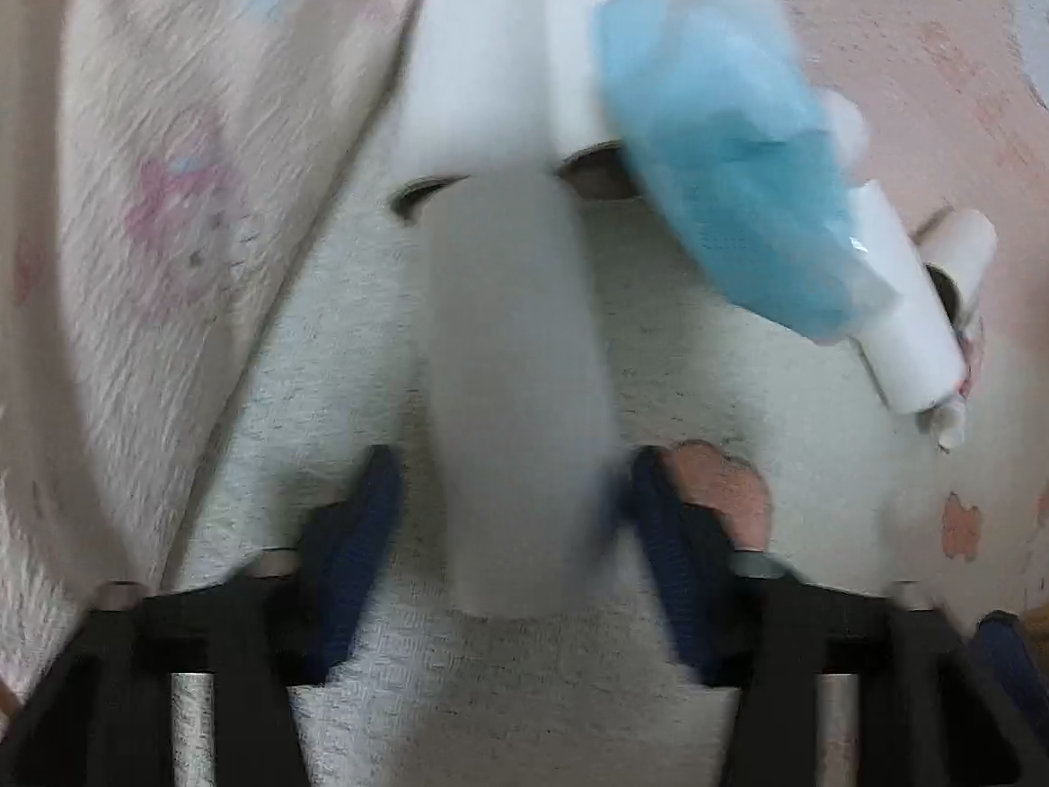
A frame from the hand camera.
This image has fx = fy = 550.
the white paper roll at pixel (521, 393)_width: 4 centimetres.
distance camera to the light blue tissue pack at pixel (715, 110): 10 centimetres.
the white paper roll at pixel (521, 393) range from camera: 12 centimetres.
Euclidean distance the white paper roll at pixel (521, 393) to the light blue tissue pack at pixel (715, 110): 7 centimetres.
